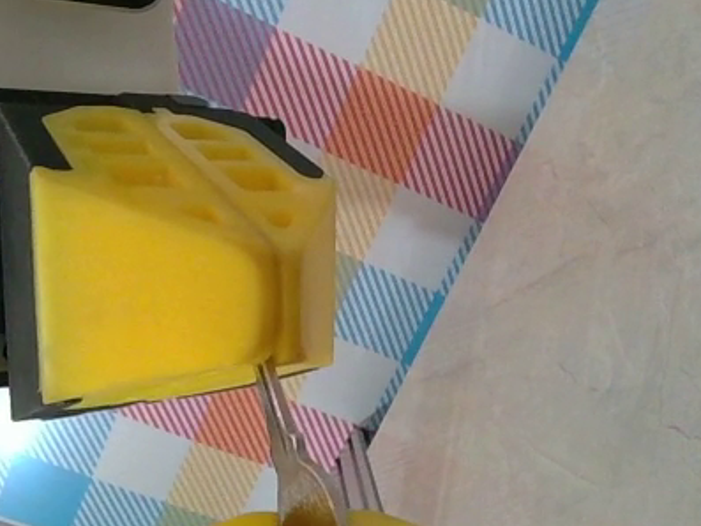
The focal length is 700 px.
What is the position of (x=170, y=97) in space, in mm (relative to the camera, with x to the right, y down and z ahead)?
(-42, -38, 160)

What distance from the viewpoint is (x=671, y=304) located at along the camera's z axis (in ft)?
1.26

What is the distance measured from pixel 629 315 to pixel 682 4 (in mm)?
234

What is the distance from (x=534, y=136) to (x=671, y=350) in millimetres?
313

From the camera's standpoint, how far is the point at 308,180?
11.7 centimetres

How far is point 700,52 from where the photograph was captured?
45.4 cm

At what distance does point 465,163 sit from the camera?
71.4cm

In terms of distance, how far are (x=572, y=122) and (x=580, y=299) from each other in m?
0.18

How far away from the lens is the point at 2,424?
2.373 ft

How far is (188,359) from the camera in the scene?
9.0cm

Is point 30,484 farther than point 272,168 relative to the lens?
Yes

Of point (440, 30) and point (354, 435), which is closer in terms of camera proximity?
point (440, 30)

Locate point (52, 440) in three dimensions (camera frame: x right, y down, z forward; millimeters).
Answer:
(-329, 196, 736)

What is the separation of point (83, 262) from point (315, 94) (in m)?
0.61

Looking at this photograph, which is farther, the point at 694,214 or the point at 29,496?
the point at 29,496

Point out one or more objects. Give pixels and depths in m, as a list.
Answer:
- key [293, 468]: 0.090 m

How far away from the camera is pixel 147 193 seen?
9.6cm

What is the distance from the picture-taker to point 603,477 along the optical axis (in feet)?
1.24
